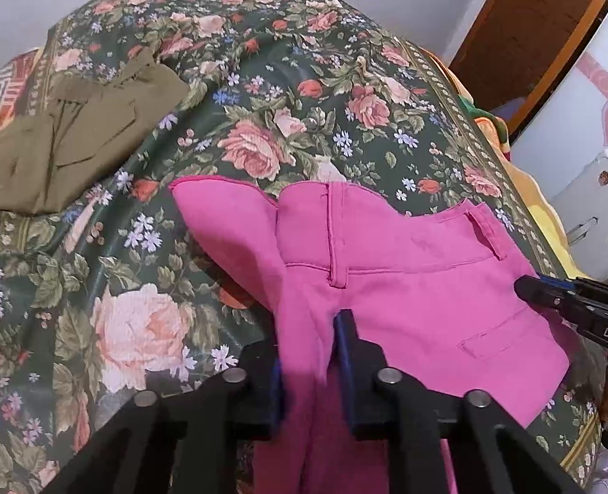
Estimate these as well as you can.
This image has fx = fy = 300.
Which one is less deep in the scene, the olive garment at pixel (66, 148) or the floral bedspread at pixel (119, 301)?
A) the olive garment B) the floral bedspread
B) the floral bedspread
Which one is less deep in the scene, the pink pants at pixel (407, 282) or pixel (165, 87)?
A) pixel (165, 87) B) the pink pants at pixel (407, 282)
B) the pink pants at pixel (407, 282)
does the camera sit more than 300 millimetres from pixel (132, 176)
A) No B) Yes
A) No
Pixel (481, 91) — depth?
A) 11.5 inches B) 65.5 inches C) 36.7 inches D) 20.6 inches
B) 65.5 inches
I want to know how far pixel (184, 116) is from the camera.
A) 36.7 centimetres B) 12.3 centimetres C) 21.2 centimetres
C) 21.2 centimetres
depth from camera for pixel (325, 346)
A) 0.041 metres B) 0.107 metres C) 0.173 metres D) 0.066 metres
B) 0.107 metres
